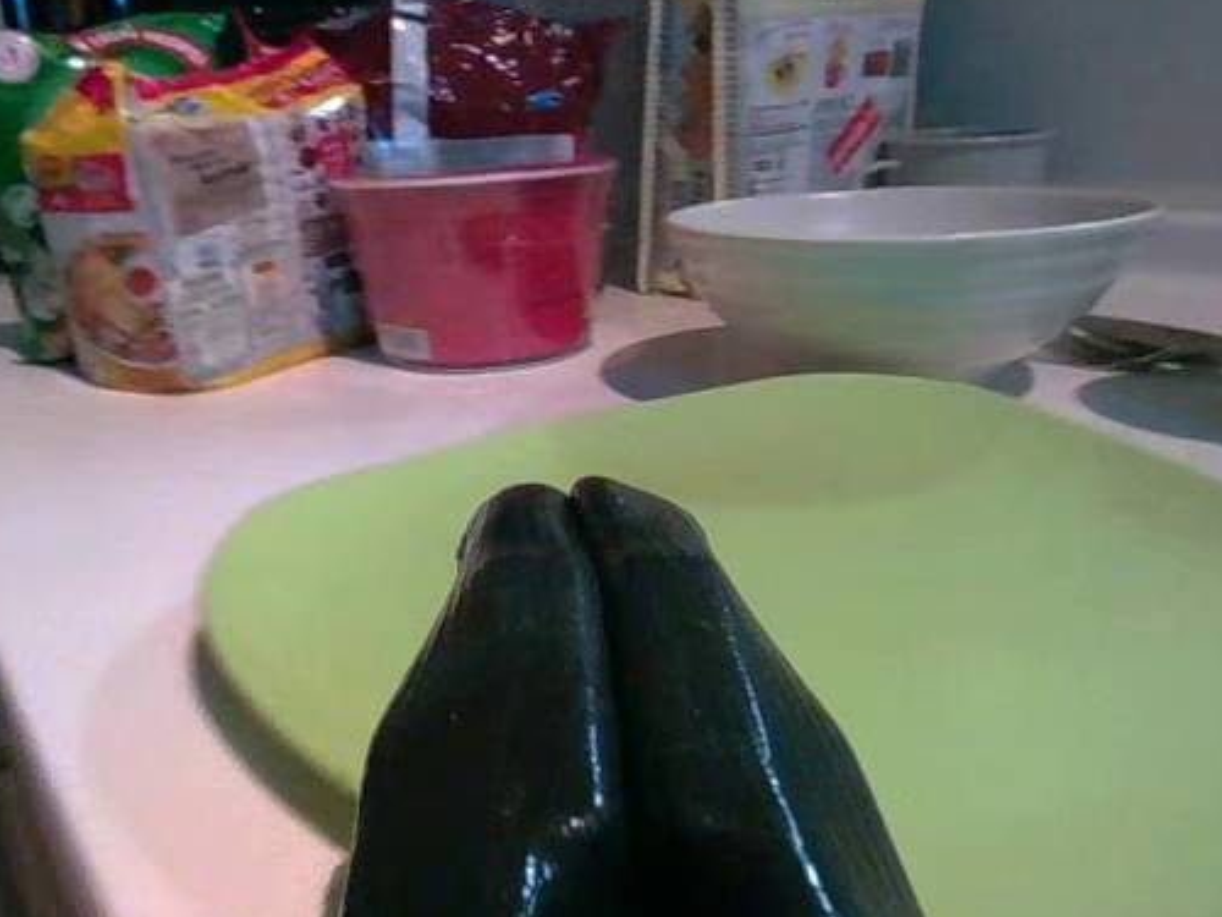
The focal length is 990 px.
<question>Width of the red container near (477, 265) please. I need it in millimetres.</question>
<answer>112 mm</answer>
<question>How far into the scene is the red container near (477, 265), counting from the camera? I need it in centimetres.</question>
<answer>43.0 cm</answer>
